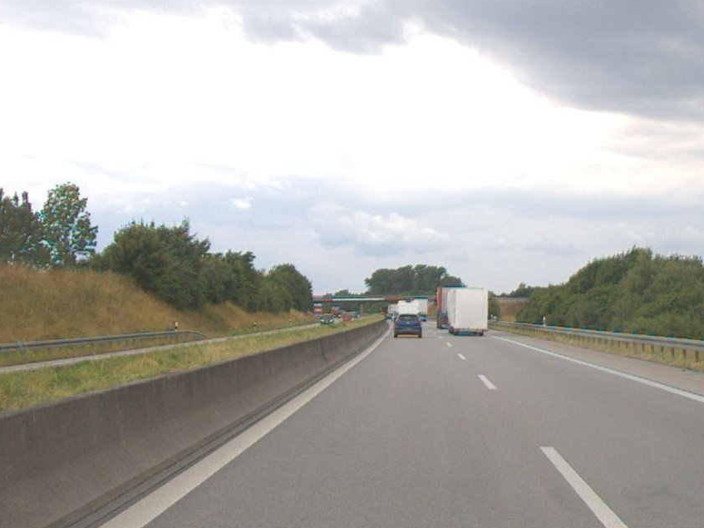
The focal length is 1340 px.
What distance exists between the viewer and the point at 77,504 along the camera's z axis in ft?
32.8

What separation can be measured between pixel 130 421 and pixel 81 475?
6.68 feet

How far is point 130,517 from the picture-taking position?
1006 centimetres

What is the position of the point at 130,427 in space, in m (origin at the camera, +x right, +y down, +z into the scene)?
(-2.03, 1.44, 12.51)

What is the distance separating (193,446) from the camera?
48.0 ft

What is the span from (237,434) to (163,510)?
6.28 metres

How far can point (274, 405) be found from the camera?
22104mm

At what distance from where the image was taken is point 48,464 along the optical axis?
32.4 feet

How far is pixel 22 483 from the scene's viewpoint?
9.24m

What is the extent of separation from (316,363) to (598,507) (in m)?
22.6

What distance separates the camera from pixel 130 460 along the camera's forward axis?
39.5 ft

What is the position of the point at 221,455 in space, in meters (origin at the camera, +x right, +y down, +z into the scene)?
(-1.40, 1.96, 14.48)

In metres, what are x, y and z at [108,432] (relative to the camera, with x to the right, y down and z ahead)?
(-2.08, 1.38, 11.66)

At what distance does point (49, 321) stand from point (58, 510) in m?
69.4

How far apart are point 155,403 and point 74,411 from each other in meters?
3.09

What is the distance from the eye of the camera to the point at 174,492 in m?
11.6

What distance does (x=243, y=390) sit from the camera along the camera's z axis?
65.7 feet
